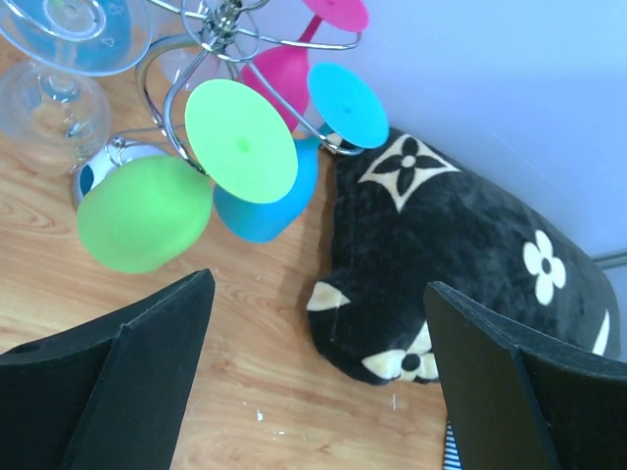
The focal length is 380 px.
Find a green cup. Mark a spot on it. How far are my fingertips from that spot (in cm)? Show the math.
Where the fingertips would meet: pixel (317, 286), depth ≈ 14.9 cm
Green cup: pixel (149, 211), depth ≈ 25.4 cm
Forward = object depth − fingertip depth = 25.4 − 14.9 = 10.5 cm
Right of the fingertips ≈ -11.3 cm
Down from the fingertips ≈ -3.7 cm
Total distance = √(forward² + right² + down²) = √(10.5² + (-11.3)² + (-3.7)²) = 15.9 cm
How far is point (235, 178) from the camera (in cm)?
20.2
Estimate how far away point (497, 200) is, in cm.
59.4
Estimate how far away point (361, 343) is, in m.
0.51
